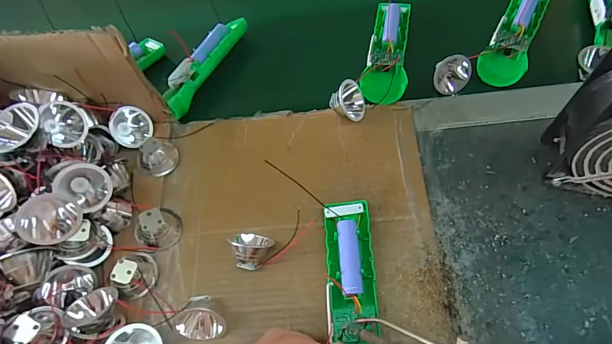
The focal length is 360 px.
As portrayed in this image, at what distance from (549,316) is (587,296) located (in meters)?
0.038

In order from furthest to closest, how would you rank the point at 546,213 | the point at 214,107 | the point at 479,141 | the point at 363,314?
1. the point at 214,107
2. the point at 479,141
3. the point at 546,213
4. the point at 363,314

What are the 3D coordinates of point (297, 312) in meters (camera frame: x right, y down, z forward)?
(-0.007, 0.122, 0.312)

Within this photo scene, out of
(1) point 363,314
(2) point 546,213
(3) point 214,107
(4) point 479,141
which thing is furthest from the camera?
(3) point 214,107

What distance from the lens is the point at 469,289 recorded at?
0.316m

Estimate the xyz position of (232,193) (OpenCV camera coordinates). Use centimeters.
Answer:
(-7.6, 2.2, 38.4)

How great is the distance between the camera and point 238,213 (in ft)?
1.223

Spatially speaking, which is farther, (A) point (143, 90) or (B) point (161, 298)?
(A) point (143, 90)

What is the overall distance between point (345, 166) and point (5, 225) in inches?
11.52

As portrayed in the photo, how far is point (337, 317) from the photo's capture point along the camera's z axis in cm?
29.8

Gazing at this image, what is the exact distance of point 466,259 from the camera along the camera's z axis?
1.076 feet

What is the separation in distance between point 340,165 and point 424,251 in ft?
0.389

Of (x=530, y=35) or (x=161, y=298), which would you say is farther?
(x=530, y=35)

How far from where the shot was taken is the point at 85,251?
0.341 metres

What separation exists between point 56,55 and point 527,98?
45.8 centimetres

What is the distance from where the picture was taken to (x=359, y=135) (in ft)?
1.277

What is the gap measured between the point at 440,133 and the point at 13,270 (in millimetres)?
401

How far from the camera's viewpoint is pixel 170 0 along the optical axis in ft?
2.605

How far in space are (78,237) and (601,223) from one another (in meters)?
0.467

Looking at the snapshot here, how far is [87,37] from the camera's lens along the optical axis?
1.095 feet

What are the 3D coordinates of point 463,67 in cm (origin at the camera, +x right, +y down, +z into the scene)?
(17.2, -11.4, 39.4)

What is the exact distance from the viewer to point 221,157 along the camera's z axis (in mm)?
403

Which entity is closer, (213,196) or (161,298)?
(161,298)
